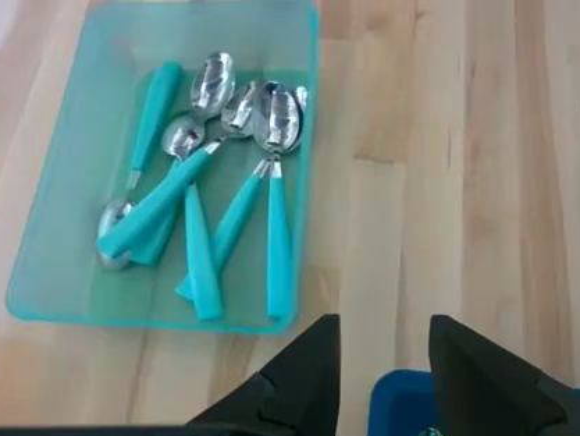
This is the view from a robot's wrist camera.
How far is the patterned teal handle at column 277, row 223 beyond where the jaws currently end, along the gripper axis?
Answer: Around 9.1 in to go.
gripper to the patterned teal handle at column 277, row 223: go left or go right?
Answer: I'd say left.
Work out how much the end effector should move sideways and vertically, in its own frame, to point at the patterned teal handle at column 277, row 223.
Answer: Go 2.4 in left and 1.5 in down.
